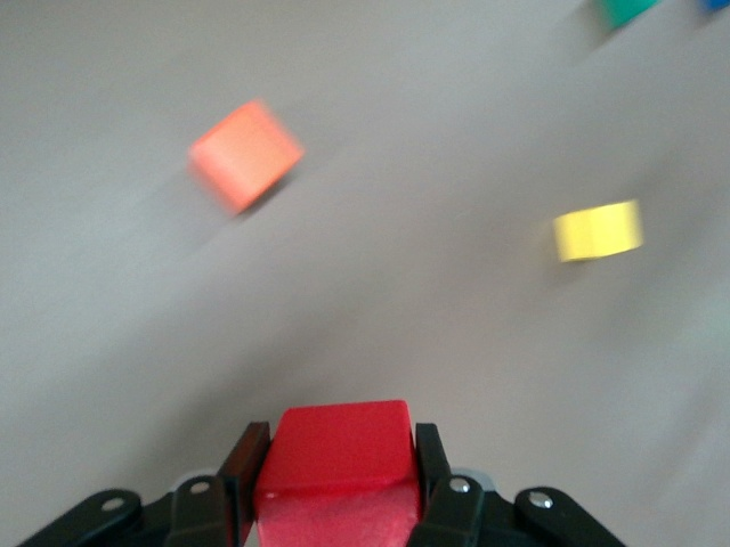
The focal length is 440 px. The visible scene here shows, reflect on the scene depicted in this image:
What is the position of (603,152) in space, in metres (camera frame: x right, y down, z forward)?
(0.278, -0.149, 0.518)

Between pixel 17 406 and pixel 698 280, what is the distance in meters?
0.741

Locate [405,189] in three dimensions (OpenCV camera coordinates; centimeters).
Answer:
(3.4, -8.1, 40.3)

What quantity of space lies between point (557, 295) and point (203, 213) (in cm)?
36.7

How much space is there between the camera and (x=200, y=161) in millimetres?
290

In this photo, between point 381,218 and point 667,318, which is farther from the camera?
point 667,318

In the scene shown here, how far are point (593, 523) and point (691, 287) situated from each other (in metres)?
0.619

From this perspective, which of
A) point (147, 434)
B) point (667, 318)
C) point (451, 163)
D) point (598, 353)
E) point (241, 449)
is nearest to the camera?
point (241, 449)

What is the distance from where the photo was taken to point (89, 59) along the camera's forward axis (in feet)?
0.986

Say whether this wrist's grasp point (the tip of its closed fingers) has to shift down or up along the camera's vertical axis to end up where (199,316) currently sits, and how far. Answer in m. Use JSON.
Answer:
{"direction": "up", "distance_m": 0.034}

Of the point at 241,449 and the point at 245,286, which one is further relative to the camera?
the point at 245,286

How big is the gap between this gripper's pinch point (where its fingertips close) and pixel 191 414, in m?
0.199

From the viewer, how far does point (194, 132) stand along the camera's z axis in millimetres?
328

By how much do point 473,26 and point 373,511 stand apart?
46.2cm

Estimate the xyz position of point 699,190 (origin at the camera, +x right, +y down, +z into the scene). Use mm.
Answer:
(453, -120, 599)

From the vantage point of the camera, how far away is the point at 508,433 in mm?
443

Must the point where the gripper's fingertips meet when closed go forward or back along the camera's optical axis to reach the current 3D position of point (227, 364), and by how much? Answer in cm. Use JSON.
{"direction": "forward", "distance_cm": 16.7}

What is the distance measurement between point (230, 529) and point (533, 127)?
0.474 meters

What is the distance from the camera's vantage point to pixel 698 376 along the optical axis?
1.915 feet

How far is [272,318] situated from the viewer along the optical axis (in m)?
0.347

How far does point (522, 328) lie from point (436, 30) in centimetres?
30.8

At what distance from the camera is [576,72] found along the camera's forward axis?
0.503 metres

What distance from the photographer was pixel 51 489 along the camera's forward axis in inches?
11.12

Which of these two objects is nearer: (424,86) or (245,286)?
(245,286)

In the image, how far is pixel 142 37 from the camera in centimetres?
31.5

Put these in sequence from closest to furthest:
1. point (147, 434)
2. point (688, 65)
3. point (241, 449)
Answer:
point (241, 449) → point (147, 434) → point (688, 65)

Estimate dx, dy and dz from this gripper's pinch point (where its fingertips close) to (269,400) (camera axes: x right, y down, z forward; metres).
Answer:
(-0.067, 0.033, 0.180)
